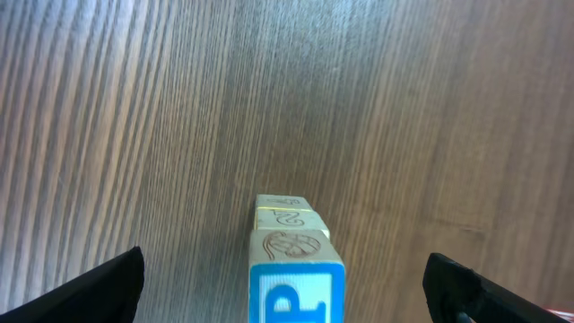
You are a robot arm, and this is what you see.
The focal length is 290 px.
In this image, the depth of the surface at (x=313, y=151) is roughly 7.0 in.
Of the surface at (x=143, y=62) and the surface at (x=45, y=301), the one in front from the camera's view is the surface at (x=45, y=301).
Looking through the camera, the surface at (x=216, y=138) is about 6.7 in away.
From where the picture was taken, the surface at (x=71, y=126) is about 6.4 in away.
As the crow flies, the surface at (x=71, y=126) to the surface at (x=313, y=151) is 5.5 in.
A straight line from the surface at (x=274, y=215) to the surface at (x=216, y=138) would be 2.5 in long.
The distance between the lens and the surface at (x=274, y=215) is 5.3 in.
